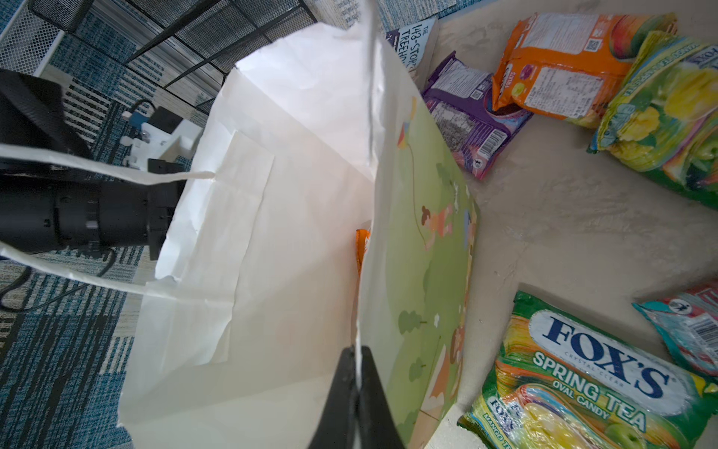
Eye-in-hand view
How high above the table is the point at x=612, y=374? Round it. approx. 1 in
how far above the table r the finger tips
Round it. approx. 10 in
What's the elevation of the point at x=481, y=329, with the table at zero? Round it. approx. 0 in
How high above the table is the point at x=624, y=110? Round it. approx. 2 in
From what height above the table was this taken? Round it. approx. 13 in
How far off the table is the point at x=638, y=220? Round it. approx. 0 in
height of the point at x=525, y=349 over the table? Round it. approx. 1 in
